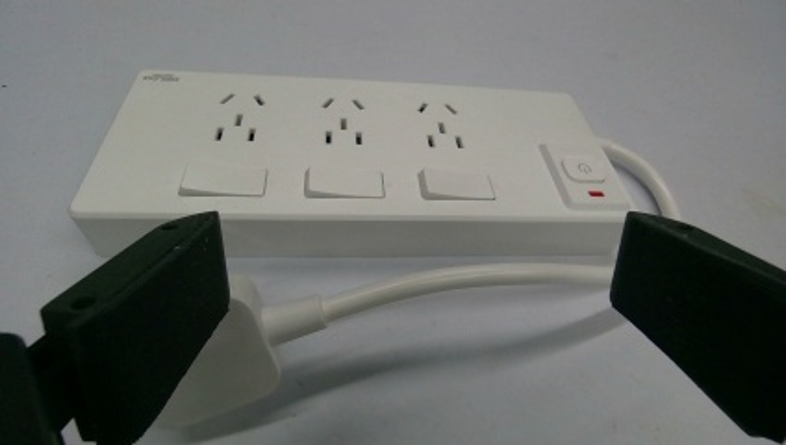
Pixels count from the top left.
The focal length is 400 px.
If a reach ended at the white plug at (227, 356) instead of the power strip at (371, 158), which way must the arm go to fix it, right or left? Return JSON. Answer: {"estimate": "right"}
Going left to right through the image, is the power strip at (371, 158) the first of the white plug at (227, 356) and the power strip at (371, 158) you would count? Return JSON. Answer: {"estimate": "no"}
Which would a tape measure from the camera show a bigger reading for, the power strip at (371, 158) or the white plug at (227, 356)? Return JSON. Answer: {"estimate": "the power strip"}
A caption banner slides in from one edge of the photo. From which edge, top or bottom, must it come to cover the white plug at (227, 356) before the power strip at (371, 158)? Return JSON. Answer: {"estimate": "bottom"}
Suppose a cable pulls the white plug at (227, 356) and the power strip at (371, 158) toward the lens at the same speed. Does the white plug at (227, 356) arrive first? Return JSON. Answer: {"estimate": "yes"}
